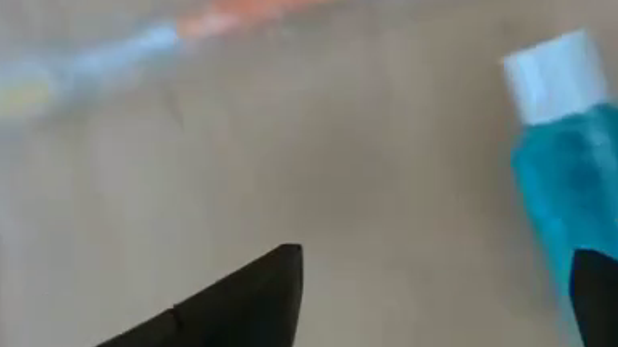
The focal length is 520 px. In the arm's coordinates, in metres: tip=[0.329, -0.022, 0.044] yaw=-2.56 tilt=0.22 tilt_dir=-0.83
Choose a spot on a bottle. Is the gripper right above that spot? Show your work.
Bottle: at (597, 204)
Spot straight below the gripper: (426, 217)
Offset right in the picture ≈ 0.050 m
Offset up in the picture ≈ 0.005 m
Picture right, in the arm's axes = (cos(yaw), sin(yaw)) = (cos(-2.56), sin(-2.56)) = (-0.836, -0.549)
Picture up, in the arm's axes = (-sin(yaw), cos(yaw)) = (0.549, -0.836)
Move = offset right × picture right + offset up × picture up = 0.050 × (-0.836, -0.549) + 0.005 × (0.549, -0.836) = (-0.039, -0.032) m
New position = tip + move = (0.329, -0.022) + (-0.039, -0.032) = (0.290, -0.054) m
Length of the move = √((-0.039)² + (-0.032)²) = 0.050 m
Lined up (within 0.02 m)? 0.050 ≥ 0.02, so no
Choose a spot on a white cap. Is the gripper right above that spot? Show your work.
White cap: at (554, 74)
Spot straight below the gripper: (426, 217)
Offset right in the picture ≈ 0.036 m
Offset up in the picture ≈ 0.043 m
Picture right, in the arm's axes = (cos(yaw), sin(yaw)) = (cos(-2.56), sin(-2.56)) = (-0.836, -0.549)
Picture up, in the arm's axes = (-sin(yaw), cos(yaw)) = (0.549, -0.836)
Move = offset right × picture right + offset up × picture up = 0.036 × (-0.836, -0.549) + 0.043 × (0.549, -0.836) = (-0.006, -0.056) m
New position = tip + move = (0.329, -0.022) + (-0.006, -0.056) = (0.323, -0.078) m
Length of the move = √((-0.006)² + (-0.056)²) = 0.056 m
Lined up (within 0.02 m)? 0.056 ≥ 0.02, so no
